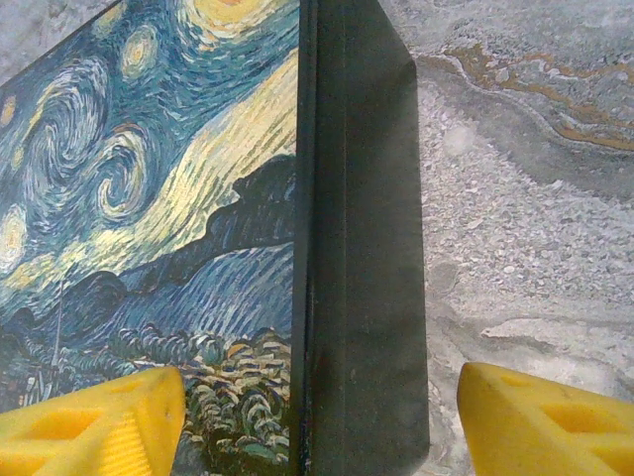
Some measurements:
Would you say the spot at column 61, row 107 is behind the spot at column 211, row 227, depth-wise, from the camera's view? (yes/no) Yes.
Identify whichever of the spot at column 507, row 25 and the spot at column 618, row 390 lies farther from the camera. spot at column 507, row 25
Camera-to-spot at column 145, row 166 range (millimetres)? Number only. 112
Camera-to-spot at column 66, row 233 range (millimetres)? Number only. 132
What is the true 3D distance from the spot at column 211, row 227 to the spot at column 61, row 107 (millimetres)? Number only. 106
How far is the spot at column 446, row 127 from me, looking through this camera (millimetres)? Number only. 156
